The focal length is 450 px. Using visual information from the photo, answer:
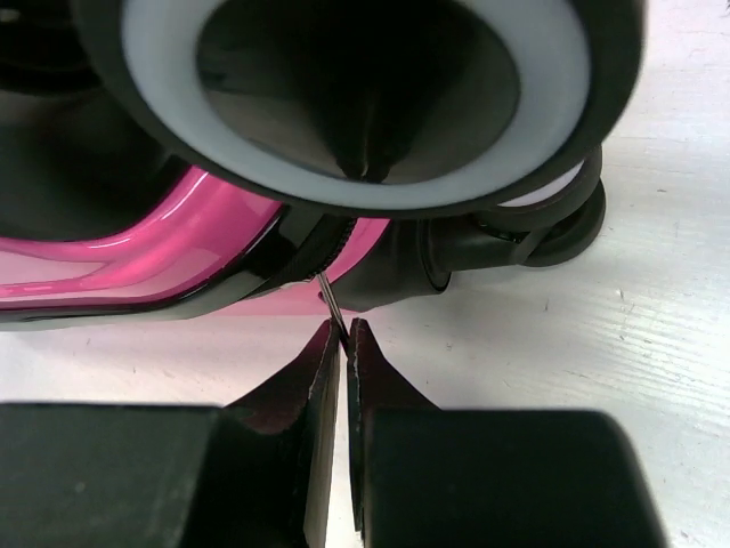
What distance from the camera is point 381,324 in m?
0.232

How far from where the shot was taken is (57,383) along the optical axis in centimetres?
35.8

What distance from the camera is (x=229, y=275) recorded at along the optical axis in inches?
4.80

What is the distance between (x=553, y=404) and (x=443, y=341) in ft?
0.182

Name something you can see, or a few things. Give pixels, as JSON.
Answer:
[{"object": "black wheel", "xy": [376, 103]}]

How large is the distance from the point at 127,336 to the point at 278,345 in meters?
0.144

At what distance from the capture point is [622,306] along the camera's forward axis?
7.18 inches

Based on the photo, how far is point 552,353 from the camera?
0.626 feet

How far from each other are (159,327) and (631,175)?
299 mm

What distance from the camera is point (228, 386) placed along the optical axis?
0.890 ft

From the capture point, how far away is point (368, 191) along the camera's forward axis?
81 millimetres

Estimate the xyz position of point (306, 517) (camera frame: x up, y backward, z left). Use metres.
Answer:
(-0.035, -0.065, 0.009)

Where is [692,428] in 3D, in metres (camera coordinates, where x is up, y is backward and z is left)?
(-0.054, -0.163, -0.121)

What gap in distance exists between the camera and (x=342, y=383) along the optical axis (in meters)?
0.093

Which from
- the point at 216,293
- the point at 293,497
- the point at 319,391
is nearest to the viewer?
the point at 293,497

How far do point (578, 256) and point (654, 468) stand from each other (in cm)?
8.7

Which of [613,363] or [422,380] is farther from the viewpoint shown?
[422,380]

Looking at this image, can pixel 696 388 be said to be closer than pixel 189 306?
No
